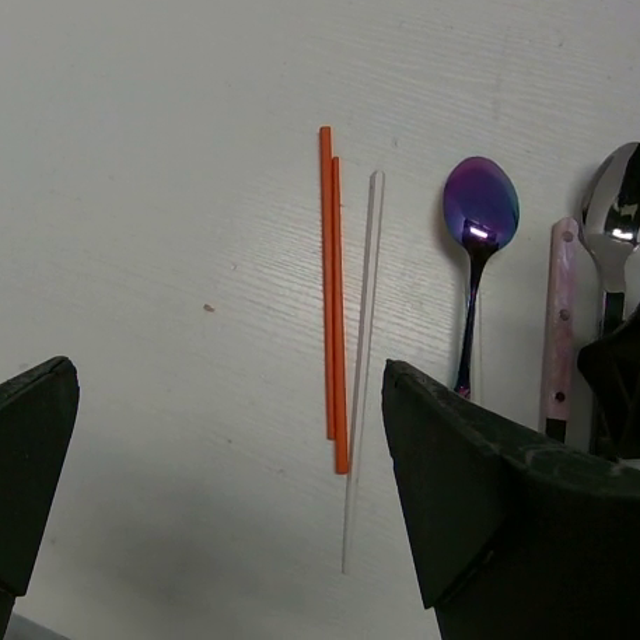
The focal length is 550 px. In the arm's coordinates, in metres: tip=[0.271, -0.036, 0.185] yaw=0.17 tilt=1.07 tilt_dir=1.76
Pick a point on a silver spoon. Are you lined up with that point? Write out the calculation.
Silver spoon: pixel (623, 199)
Going straight down, the gripper lands at: (253, 392)
Error right in the picture ≈ 0.203 m
Error up in the picture ≈ 0.102 m
Picture right, in the arm's axes = (cos(yaw), sin(yaw)) = (cos(0.17), sin(0.17)) = (0.986, 0.169)
Picture up, in the arm's axes = (-sin(yaw), cos(yaw)) = (-0.169, 0.986)
Move = error right · picture right + error up · picture up = 0.203 · (0.986, 0.169) + 0.102 · (-0.169, 0.986) = (0.183, 0.135) m
New position = tip + move = (0.271, -0.036) + (0.183, 0.135) = (0.454, 0.099) m
Distance to move = √(0.183² + 0.135²) = 0.227 m
Lined up (within 0.02 m)? 0.227 ≥ 0.02, so no
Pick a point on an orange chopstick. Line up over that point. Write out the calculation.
Orange chopstick: pixel (324, 129)
Going straight down, the gripper lands at: (253, 392)
Error right in the picture ≈ 0.044 m
Error up in the picture ≈ 0.160 m
Picture right, in the arm's axes = (cos(yaw), sin(yaw)) = (cos(0.17), sin(0.17)) = (0.986, 0.169)
Picture up, in the arm's axes = (-sin(yaw), cos(yaw)) = (-0.169, 0.986)
Move = error right · picture right + error up · picture up = 0.044 · (0.986, 0.169) + 0.160 · (-0.169, 0.986) = (0.016, 0.165) m
New position = tip + move = (0.271, -0.036) + (0.016, 0.165) = (0.287, 0.129) m
Distance to move = √(0.016² + 0.165²) = 0.166 m
Lined up already (within 0.02 m)? 0.166 ≥ 0.02, so no
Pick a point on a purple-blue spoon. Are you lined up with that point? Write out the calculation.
Purple-blue spoon: pixel (479, 205)
Going straight down, the gripper lands at: (253, 392)
Error right in the picture ≈ 0.128 m
Error up in the picture ≈ 0.103 m
Picture right, in the arm's axes = (cos(yaw), sin(yaw)) = (cos(0.17), sin(0.17)) = (0.986, 0.169)
Picture up, in the arm's axes = (-sin(yaw), cos(yaw)) = (-0.169, 0.986)
Move = error right · picture right + error up · picture up = 0.128 · (0.986, 0.169) + 0.103 · (-0.169, 0.986) = (0.109, 0.123) m
New position = tip + move = (0.271, -0.036) + (0.109, 0.123) = (0.380, 0.087) m
Distance to move = √(0.109² + 0.123²) = 0.164 m
Lined up (within 0.02 m)? 0.164 ≥ 0.02, so no
